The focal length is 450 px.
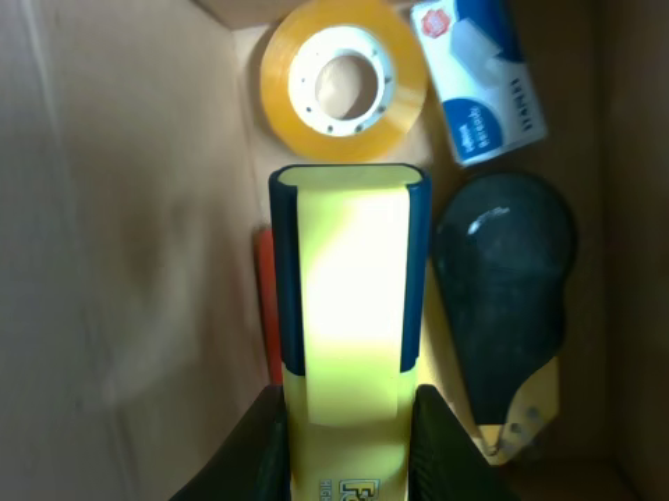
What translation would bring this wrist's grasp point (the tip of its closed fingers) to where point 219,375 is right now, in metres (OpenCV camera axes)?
(-0.034, 0.001, 0.031)

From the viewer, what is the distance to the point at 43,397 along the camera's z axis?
0.279 ft

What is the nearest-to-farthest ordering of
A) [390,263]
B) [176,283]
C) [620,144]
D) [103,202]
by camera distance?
[390,263]
[103,202]
[176,283]
[620,144]

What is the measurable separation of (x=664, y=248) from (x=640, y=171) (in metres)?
0.025

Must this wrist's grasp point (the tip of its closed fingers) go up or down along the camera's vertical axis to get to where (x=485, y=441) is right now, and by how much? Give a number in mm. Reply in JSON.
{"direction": "down", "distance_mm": 38}

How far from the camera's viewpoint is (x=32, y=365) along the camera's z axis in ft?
0.276

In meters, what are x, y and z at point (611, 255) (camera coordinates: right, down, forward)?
(0.100, 0.002, 0.159)

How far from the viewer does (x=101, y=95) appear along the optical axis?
0.089m

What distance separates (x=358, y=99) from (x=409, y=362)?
0.112m

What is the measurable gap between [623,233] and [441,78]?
0.081 meters

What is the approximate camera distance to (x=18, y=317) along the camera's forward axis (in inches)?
3.26

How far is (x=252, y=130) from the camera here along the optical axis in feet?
0.564

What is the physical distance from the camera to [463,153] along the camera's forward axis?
5.87 inches

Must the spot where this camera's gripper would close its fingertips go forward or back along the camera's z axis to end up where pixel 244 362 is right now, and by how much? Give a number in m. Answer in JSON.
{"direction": "forward", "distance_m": 0.048}

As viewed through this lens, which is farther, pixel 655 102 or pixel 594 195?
pixel 594 195

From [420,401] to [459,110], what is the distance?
0.101 m

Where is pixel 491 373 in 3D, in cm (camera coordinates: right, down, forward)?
(5.3, 4.2, 15.2)

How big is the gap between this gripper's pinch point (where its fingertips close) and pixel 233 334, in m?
0.054

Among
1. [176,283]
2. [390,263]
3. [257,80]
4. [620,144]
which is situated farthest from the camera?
[257,80]

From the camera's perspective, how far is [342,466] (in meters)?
0.076

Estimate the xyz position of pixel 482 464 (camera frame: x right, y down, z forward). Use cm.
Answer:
(2.1, 3.0, 6.3)

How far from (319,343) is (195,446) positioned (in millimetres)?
61

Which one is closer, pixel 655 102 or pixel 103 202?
pixel 103 202

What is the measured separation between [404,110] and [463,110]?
0.019 meters

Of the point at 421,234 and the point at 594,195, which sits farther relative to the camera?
the point at 594,195

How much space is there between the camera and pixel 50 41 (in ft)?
0.255

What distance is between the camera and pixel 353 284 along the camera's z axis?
6.6 cm
